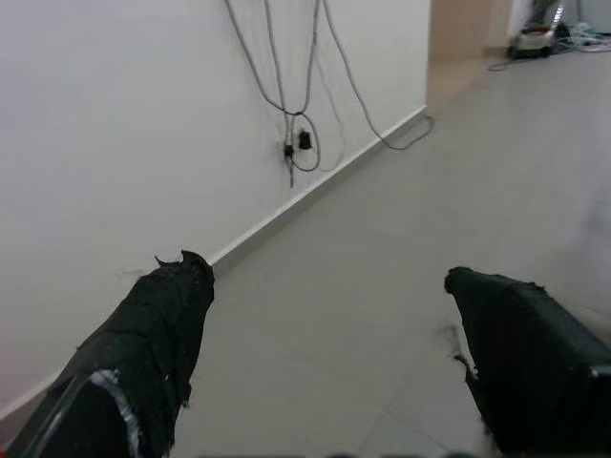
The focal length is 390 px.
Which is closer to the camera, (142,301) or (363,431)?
(142,301)

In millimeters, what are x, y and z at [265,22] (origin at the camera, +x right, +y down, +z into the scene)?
(-121, -564, 1061)

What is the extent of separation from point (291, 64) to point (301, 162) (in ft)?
1.066

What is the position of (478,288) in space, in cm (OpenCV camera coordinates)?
(4.0, 1.4, 9.3)

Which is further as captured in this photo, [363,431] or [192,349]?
[363,431]

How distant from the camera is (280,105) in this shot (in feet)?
3.936

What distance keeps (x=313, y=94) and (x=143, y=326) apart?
51.73 inches

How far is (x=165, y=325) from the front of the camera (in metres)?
0.073

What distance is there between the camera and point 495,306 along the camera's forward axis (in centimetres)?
8.5

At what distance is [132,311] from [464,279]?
0.079 m

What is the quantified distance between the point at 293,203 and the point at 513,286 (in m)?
1.331

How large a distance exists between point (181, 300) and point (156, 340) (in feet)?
0.043

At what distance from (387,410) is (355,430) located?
8.1 centimetres

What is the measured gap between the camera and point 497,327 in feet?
0.273

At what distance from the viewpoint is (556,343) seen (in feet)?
0.219

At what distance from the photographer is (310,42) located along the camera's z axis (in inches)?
47.69

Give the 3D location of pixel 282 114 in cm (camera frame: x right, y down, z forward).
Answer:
(-8.8, -35.9, 121.9)

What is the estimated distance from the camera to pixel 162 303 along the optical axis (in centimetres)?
7.6

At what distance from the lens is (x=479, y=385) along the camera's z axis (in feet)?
0.294

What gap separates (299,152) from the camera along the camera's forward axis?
4.396ft

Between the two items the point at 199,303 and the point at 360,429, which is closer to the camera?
the point at 199,303
